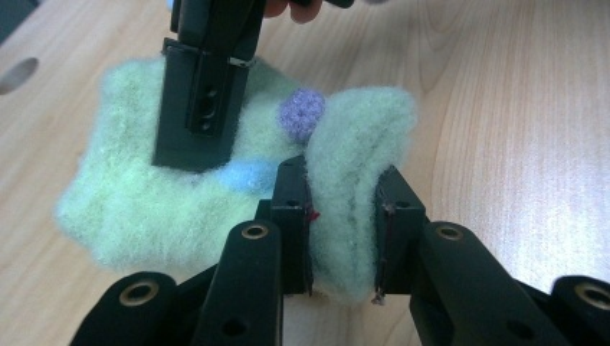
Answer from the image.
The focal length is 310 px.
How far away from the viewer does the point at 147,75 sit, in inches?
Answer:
4.6 inches
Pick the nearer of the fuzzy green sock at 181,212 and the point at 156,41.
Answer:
the fuzzy green sock at 181,212
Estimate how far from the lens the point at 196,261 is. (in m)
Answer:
0.093 meters
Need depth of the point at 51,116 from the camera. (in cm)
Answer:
25.9 centimeters
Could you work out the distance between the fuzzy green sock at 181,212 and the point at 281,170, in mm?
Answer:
31 millimeters
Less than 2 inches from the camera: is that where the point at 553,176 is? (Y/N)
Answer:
N
